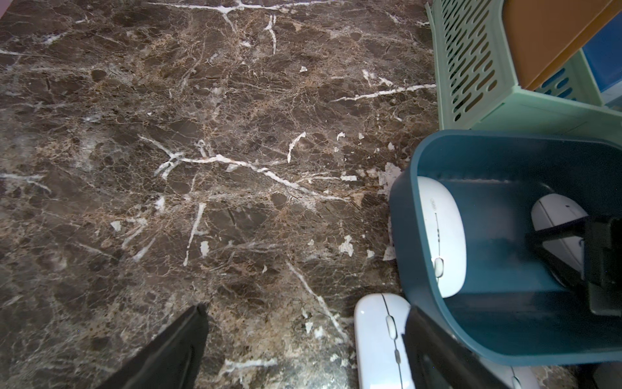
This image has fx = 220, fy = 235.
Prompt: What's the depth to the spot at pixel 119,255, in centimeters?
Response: 19cm

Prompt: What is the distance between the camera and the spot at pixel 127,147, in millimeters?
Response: 225mm

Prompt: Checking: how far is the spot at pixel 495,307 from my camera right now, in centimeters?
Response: 21cm

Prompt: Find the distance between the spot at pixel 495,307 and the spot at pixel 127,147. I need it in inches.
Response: 16in

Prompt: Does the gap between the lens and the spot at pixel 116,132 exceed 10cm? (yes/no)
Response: Yes

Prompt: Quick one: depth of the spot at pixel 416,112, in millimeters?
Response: 280mm

